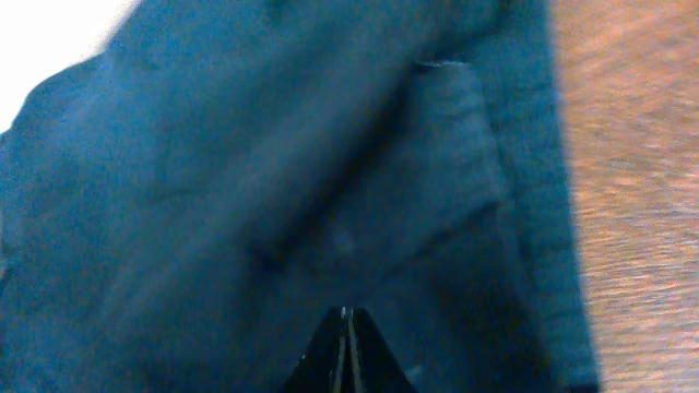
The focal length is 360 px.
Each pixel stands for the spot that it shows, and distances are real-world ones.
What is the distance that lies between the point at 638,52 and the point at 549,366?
0.282 feet

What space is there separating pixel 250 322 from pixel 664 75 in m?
0.161

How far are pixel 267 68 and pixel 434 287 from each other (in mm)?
127

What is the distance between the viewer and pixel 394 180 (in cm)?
12.7

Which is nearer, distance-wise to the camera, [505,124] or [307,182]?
[505,124]

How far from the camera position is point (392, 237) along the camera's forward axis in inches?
4.87

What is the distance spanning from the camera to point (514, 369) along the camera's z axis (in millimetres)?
96

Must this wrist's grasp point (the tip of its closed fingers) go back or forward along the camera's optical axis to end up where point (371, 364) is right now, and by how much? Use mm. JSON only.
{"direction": "back", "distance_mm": 32}

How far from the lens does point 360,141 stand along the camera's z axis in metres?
0.135

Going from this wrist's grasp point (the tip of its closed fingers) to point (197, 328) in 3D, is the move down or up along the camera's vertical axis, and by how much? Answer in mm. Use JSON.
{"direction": "down", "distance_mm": 27}

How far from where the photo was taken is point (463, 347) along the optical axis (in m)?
0.105

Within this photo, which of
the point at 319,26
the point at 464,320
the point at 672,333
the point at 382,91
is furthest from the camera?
the point at 319,26

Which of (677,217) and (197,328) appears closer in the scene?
(677,217)

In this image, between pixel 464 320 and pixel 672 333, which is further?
pixel 464 320

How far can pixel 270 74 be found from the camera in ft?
0.556

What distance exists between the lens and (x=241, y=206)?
16.1 centimetres

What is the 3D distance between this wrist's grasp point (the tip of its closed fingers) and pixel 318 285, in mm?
44

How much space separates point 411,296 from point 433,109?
64mm

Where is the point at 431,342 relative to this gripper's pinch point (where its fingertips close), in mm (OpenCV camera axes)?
(27, 11, 16)

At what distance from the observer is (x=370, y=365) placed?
62mm

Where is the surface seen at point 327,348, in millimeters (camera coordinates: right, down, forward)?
(-4, 30, 69)

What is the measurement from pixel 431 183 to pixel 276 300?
0.262 ft

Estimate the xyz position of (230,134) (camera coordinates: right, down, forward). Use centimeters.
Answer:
(-5.8, -3.0, 17.8)

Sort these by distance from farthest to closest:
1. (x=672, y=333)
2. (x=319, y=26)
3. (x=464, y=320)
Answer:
(x=319, y=26), (x=464, y=320), (x=672, y=333)

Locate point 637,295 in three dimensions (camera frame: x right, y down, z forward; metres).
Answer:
(0.070, 0.024, 0.085)

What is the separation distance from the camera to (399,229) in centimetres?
12.3

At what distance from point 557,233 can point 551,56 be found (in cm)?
5.3
